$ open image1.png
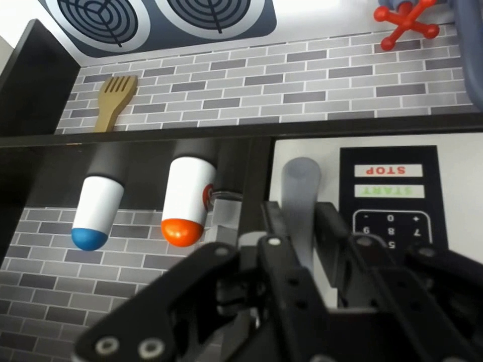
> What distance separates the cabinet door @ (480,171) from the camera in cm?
18.0 cm
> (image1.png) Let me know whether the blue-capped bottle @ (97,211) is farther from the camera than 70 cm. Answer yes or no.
no
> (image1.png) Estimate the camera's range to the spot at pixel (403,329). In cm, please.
8.2 cm
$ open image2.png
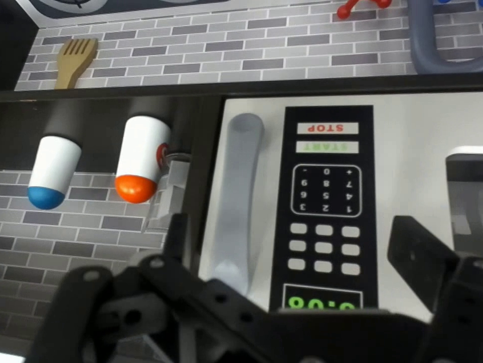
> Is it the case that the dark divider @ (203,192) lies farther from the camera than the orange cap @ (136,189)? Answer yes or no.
no
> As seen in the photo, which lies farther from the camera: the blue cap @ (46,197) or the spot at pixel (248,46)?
the spot at pixel (248,46)
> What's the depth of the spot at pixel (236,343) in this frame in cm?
7.9 cm
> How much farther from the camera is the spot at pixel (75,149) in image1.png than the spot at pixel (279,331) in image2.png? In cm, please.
18.7 cm
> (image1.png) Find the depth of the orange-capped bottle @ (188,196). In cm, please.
24.0 cm
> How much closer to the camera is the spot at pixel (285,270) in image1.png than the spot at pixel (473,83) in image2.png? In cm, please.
9.3 cm
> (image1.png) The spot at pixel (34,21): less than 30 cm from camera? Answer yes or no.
no
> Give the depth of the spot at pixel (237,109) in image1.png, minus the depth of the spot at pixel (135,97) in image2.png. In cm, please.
15.4 cm
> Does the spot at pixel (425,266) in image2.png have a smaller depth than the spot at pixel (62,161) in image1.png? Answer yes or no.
yes
